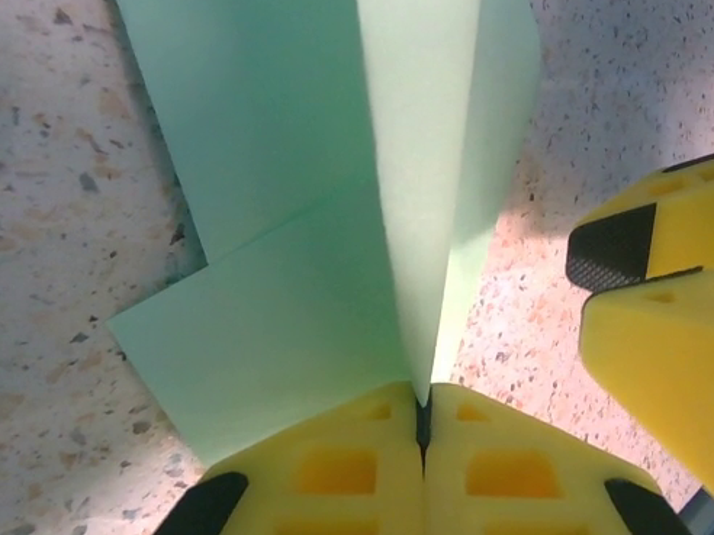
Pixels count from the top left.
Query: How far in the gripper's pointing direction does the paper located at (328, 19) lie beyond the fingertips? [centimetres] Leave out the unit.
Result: 4.0
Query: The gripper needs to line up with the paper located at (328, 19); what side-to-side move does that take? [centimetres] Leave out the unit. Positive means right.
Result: -1.8
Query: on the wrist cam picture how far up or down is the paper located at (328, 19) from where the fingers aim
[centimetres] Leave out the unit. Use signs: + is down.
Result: -5.6
